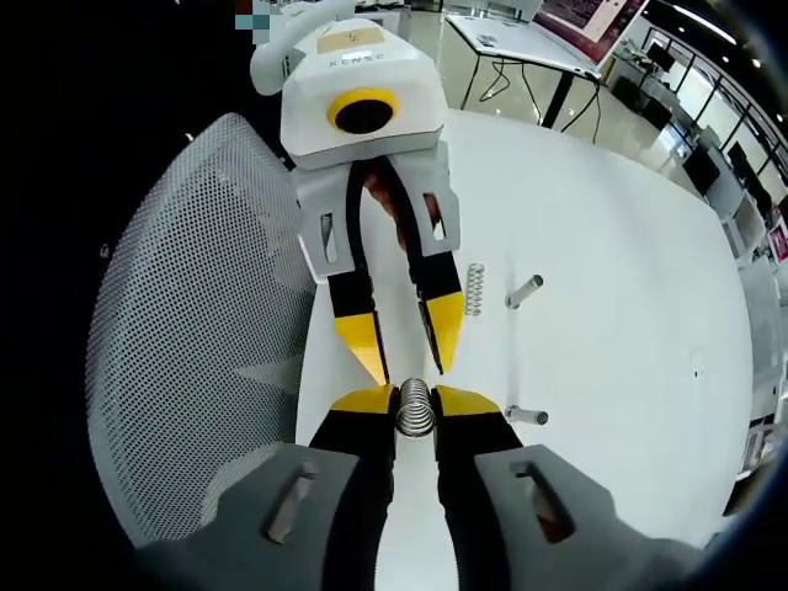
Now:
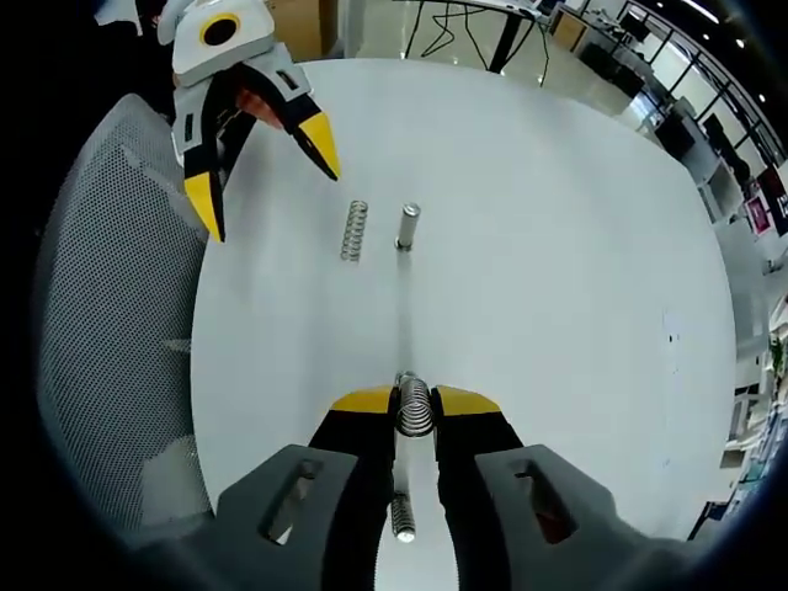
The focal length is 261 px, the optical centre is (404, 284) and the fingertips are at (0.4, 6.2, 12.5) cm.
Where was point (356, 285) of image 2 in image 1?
[478, 337]
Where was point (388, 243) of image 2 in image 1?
[501, 301]
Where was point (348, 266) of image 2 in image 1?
[471, 321]
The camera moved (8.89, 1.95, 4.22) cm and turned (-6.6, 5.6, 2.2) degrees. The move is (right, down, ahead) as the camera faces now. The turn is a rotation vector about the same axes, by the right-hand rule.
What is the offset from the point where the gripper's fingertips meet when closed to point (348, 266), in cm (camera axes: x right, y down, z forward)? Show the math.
Same point in image 1: (471, 321)
Lens distortion: small
Without the rotation = (471, 321) rotated by (6.6, -5.6, -2.2) degrees = (445, 288)
Parallax in x = 445 - 348 = 97 px
Pixels from centre = 445 - 404 = 41 px
Depth = (focal length · move right - pixels from centre · move ahead) / parallax = (261 · 8.89 - 41 · 4.22) / 97 = (2320.29 - 173.02) / 97 = 2147.27 / 97 = 22.1 cm
Right of the camera = (x - centre x) · depth / focal length = (348 - 404) · 22.1 / 261 = -4.7 cm
Down from the camera = (y - centre y) · depth / focal length = (266 - 284) · 22.1 / 261 = -1.5 cm
Offset = (right, down, depth) - fingertips = (-4.7, -1.5, 22.1) - (0.4, 6.2, 12.5) = (-5.1, -7.7, 9.6) cm
Between the fingers? no
